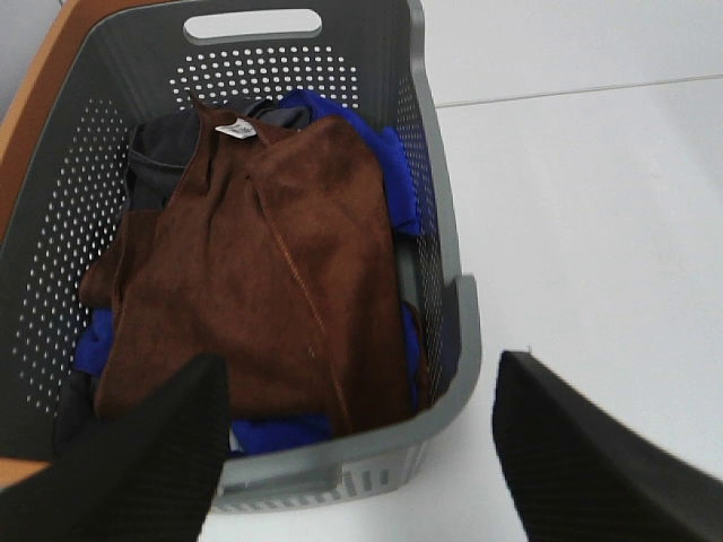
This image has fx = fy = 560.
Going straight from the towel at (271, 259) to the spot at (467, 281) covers 0.148 m.
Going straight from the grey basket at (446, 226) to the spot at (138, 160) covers 0.277 m.
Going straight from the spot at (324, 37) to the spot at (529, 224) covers 0.251 m.
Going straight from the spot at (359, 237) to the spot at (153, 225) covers 0.161 m.
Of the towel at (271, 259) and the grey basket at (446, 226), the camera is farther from the towel.
